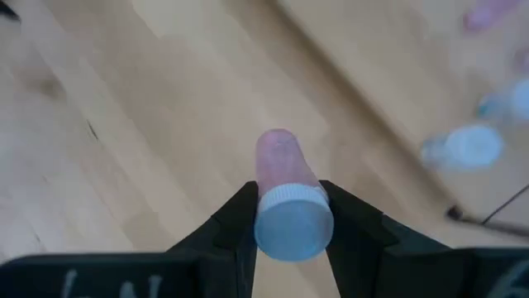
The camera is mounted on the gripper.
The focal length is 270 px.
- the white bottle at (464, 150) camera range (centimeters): 20.2
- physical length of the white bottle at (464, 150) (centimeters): 6.4
